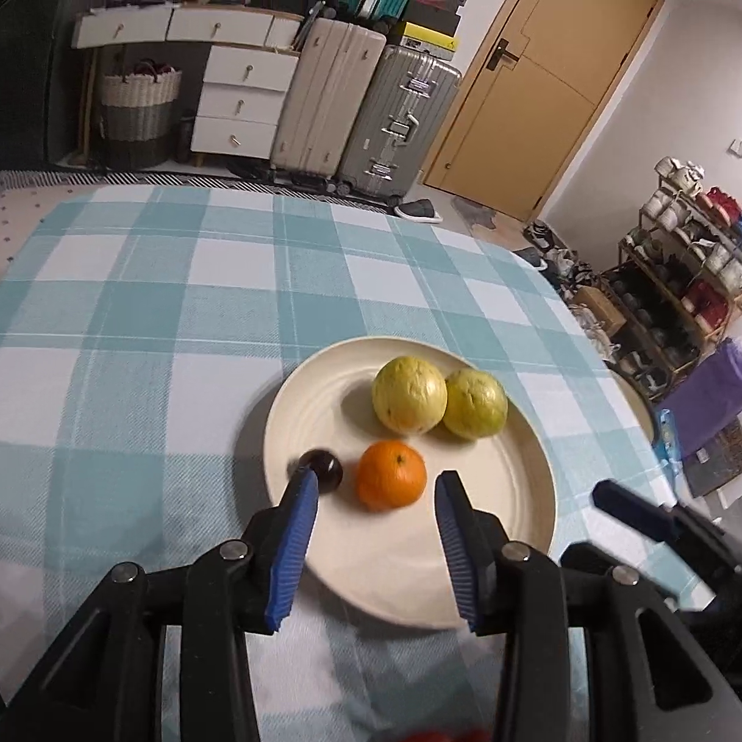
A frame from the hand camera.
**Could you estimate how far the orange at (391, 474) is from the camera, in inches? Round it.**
9in

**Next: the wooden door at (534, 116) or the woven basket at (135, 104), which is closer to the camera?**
the woven basket

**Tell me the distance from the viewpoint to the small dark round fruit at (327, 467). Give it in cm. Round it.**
24cm

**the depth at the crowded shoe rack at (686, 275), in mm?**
1493mm

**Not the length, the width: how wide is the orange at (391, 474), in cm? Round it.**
5cm

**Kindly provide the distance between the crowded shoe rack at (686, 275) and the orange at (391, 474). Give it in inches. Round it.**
87in

